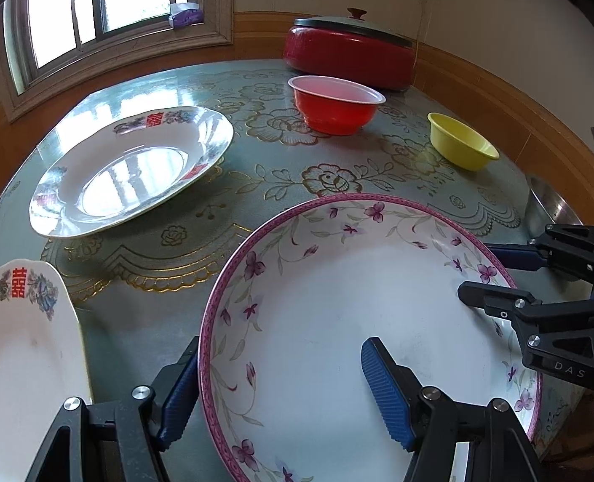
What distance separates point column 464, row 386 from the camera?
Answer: Estimated at 10.9 cm.
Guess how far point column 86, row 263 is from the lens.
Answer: Estimated at 14.8 cm.
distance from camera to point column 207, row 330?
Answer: 9.4 cm or so.
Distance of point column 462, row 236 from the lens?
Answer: 15.9 cm, roughly.
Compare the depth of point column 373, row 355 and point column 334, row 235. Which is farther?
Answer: My answer is point column 334, row 235.
